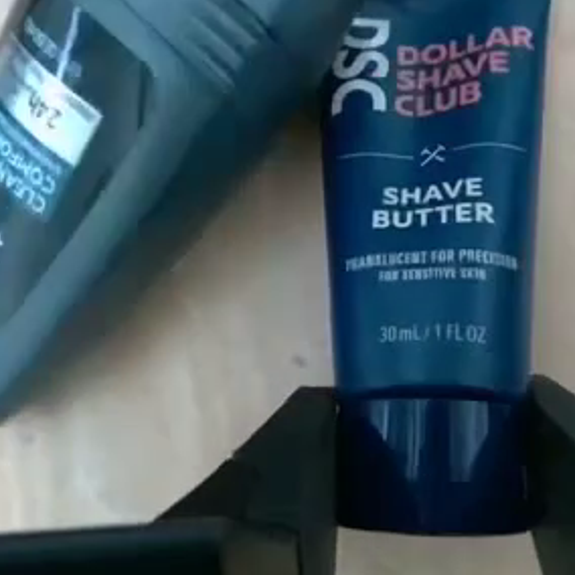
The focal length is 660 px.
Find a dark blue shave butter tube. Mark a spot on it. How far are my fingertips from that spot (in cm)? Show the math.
Where the fingertips would meet: at (430, 401), depth ≈ 11.0 cm
Dark blue shave butter tube: at (424, 237), depth ≈ 10.0 cm
Ahead = object depth - fingertip depth = 10.0 - 11.0 = -1.0 cm
Right of the fingertips ≈ -0.2 cm
Down from the fingertips ≈ -2.7 cm
Distance = √(ahead² + right² + down²) = √((-1.0)² + (-0.2)² + (-2.7)²) = 2.9 cm
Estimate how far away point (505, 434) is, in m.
0.097
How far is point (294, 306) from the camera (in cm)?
12.4
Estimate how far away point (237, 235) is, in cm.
12.6
